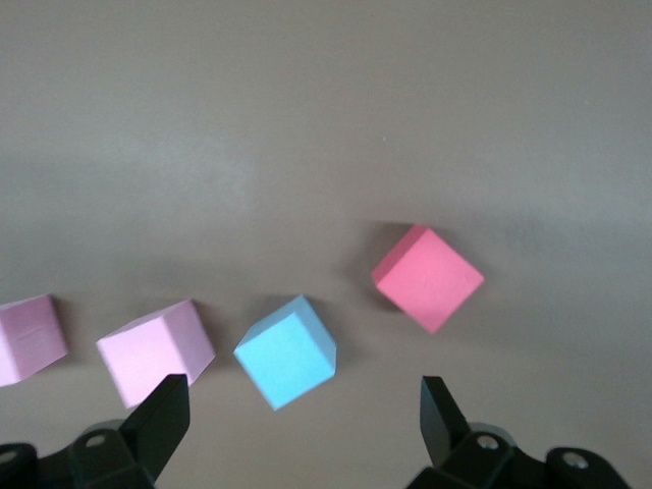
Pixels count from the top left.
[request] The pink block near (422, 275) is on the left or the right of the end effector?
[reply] Right
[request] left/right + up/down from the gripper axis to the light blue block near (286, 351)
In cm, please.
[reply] Left by 2.4 centimeters / down by 3.3 centimeters
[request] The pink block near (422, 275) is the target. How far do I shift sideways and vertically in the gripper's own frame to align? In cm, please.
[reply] Right by 8.1 centimeters / up by 3.0 centimeters
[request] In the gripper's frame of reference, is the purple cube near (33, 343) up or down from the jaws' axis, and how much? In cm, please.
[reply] Down by 3.9 centimeters
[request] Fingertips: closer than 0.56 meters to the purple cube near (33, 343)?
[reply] Yes
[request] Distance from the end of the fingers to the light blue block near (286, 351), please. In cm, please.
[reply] About 15.2 centimeters
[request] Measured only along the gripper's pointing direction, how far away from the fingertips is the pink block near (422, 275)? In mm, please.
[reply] About 142 millimeters
